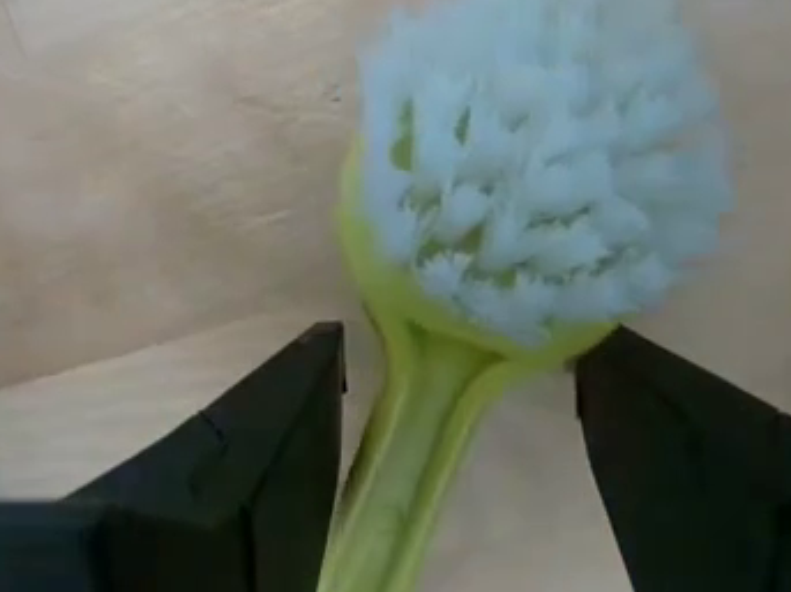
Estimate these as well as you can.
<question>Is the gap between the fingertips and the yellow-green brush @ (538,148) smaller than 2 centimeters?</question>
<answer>Nope.</answer>
